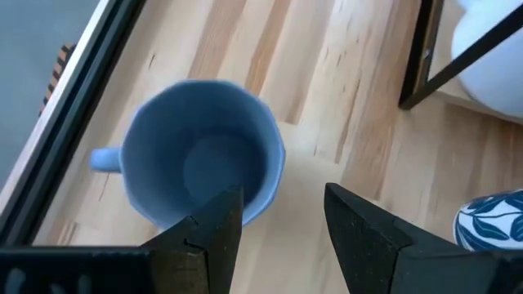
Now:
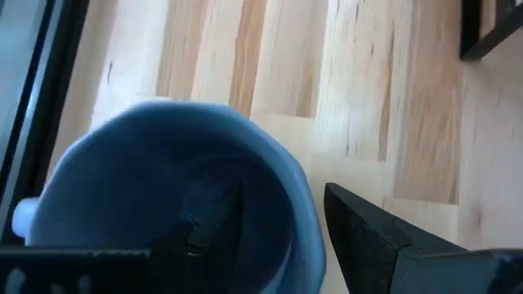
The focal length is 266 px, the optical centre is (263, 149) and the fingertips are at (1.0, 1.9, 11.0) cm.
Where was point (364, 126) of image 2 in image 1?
[329, 139]
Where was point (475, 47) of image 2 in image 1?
[407, 101]
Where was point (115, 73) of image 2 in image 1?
[156, 61]
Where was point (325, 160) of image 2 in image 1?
[299, 155]
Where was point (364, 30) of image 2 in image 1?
[341, 75]
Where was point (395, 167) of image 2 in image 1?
[344, 169]
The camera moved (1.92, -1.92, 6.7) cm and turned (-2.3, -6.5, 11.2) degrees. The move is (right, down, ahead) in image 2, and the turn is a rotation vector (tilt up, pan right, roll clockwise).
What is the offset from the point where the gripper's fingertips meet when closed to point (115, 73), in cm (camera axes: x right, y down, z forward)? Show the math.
In image 1: (156, 61)
Lens distortion: small
Without the rotation = (156, 61) rotated by (2.3, 6.5, -11.2) degrees = (173, 72)
Shift in x = 173 - 115 = 58 px
Pixels from centre = 173 - 263 = -90 px
Depth = (focal length * move right - pixels from centre * move ahead) / shift = (266 * 1.92 - (-90) * 6.7) / 58 = (510.72 - (-603)) / 58 = 1113.72 / 58 = 19.2 cm
Right of the camera ≈ -10.8 cm
Down from the camera ≈ -5.6 cm
Offset = (right, down, depth) - fingertips = (-10.8, -5.6, 19.2) - (1.0, 1.9, 11.0) = (-11.8, -7.5, 8.2) cm
Between the fingers? no
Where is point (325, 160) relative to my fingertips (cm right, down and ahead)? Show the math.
In image 1: (299, 155)
Lens distortion: small
Without the rotation = (299, 155) rotated by (2.3, 6.5, -11.2) degrees = (330, 134)
Shift in y = 134 - 160 = -26 px
Pixels from centre = 134 - 149 = -15 px
Depth = (focal length * move down - pixels from centre * move ahead) / shift = (266 * (-1.92) - (-15) * 6.7) / (-26) = (-510.72 - (-100.5)) / (-26) = -410.22 / (-26) = 15.8 cm
Right of the camera = (x - centre x) * depth / focal length = (325 - 263) * 15.8 / 266 = 3.7 cm
Down from the camera = (y - centre y) * depth / focal length = (160 - 149) * 15.8 / 266 = 0.7 cm
Offset = (right, down, depth) - fingertips = (3.7, 0.7, 15.8) - (1.0, 1.9, 11.0) = (2.7, -1.2, 4.8) cm
Between the fingers? no
